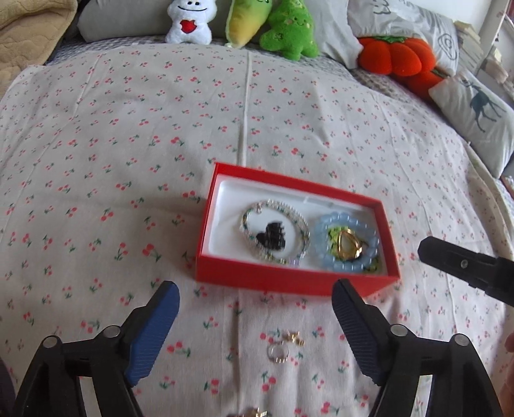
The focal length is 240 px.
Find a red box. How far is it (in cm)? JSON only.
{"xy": [289, 282], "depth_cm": 18.5}
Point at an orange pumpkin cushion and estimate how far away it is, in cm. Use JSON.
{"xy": [395, 59], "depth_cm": 56.8}
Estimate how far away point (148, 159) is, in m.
0.257
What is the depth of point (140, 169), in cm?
24.7
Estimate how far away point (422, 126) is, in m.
0.443
